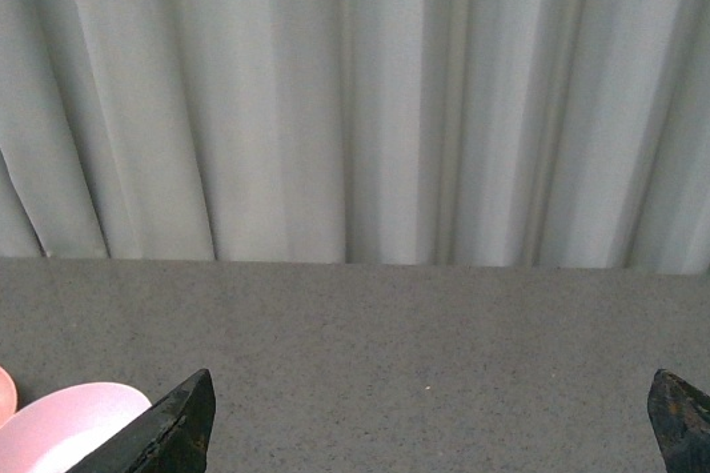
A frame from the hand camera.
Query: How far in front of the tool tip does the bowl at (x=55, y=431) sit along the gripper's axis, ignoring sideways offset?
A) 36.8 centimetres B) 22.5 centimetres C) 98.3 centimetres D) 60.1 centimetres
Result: B
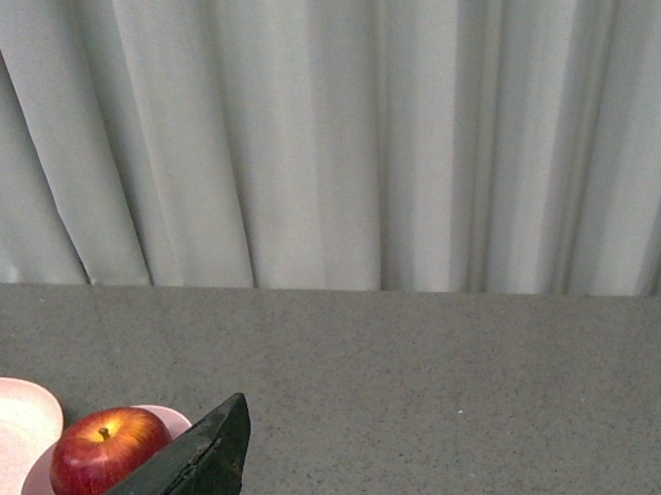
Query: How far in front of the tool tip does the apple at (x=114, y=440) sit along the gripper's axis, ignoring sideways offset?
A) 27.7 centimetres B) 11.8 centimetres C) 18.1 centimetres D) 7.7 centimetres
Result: C
